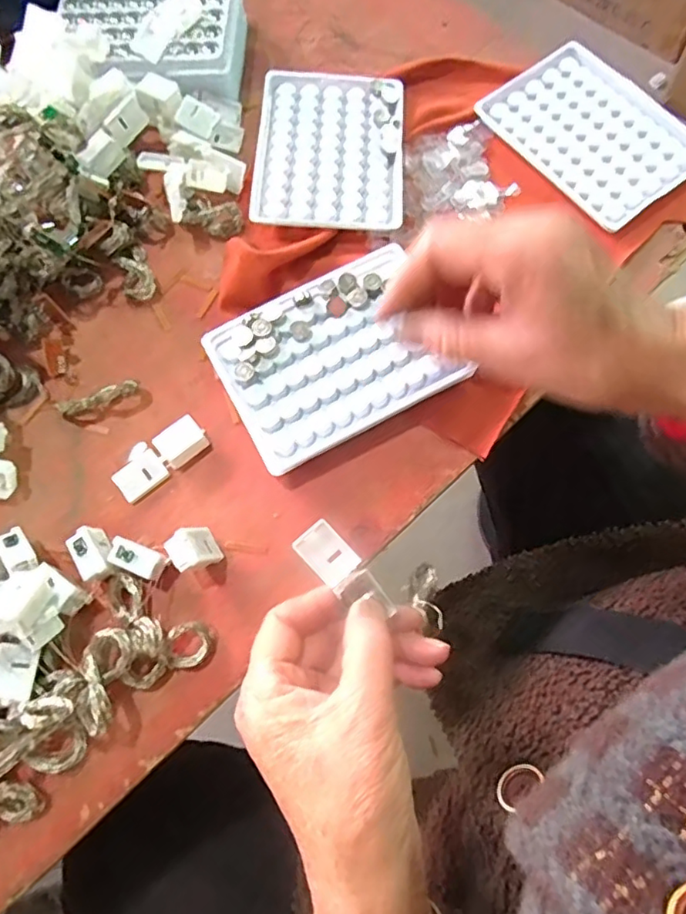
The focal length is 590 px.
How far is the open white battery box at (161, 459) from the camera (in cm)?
32.6
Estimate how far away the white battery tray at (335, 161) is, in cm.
38.6
